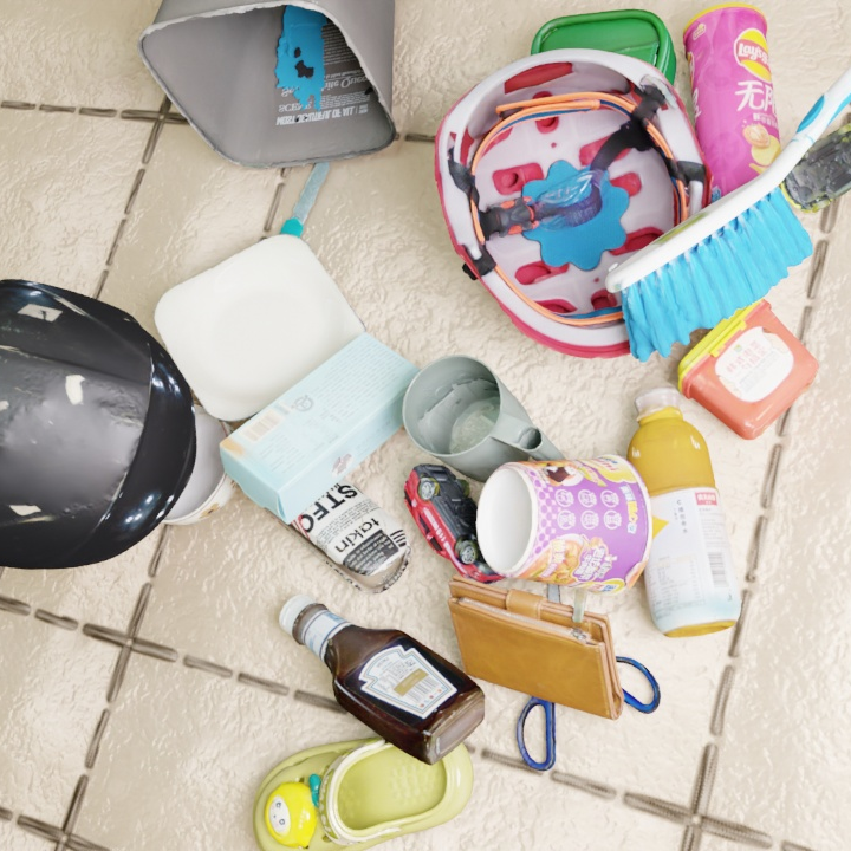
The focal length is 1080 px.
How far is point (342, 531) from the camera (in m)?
0.91
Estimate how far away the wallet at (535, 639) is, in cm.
80.7
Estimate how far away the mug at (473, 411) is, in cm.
88.0
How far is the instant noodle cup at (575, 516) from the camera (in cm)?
81.9
